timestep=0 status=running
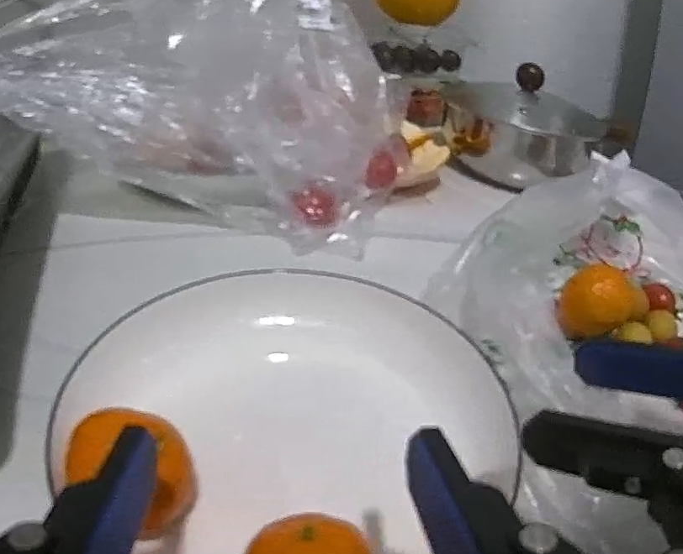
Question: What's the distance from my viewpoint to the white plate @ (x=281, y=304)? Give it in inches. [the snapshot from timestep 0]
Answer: 9.8in.

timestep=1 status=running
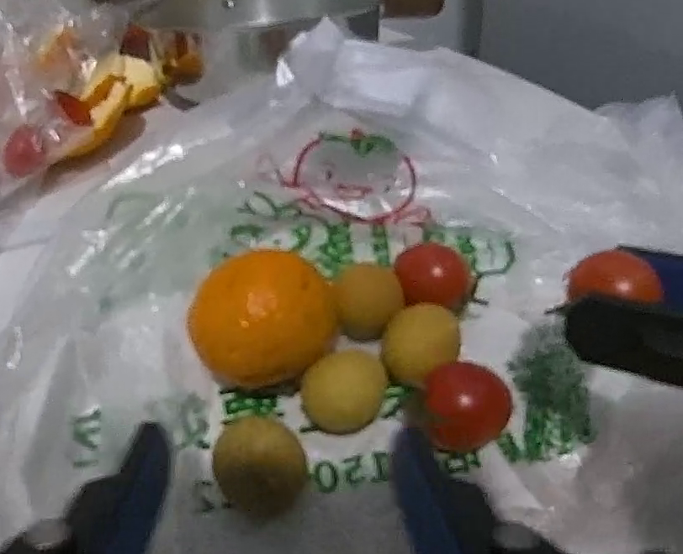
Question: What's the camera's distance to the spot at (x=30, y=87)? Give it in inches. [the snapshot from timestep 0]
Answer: 11.5in.

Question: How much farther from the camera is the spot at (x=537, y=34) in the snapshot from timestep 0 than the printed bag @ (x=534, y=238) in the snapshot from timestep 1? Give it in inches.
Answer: 20.8in.

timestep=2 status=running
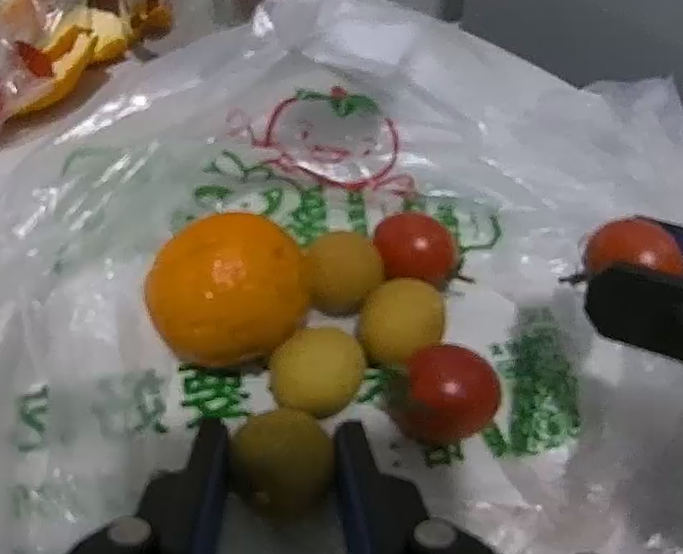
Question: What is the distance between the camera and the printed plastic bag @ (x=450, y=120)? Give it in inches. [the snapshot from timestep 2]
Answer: 7.6in.

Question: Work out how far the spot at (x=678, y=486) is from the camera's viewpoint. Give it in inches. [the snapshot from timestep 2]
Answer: 4.9in.

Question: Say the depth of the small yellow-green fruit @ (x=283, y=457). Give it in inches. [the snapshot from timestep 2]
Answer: 4.2in.

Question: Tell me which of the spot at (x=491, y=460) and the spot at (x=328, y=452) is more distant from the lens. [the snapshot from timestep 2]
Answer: The spot at (x=491, y=460).

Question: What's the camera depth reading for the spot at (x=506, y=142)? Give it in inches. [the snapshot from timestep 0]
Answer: 16.7in.

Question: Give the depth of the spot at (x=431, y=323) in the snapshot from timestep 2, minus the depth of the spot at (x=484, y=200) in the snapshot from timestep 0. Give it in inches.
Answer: -11.4in.

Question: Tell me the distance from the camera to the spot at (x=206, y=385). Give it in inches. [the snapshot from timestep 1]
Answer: 6.4in.

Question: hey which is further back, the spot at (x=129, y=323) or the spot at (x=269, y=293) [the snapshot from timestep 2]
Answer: The spot at (x=129, y=323).

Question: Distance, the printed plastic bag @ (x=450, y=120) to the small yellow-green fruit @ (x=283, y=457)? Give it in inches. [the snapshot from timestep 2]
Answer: 5.7in.

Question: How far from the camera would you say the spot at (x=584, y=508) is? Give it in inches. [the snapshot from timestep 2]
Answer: 4.7in.

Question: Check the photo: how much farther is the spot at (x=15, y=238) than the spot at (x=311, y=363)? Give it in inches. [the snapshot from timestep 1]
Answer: 3.0in.

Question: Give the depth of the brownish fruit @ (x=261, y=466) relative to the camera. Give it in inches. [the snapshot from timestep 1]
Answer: 4.8in.

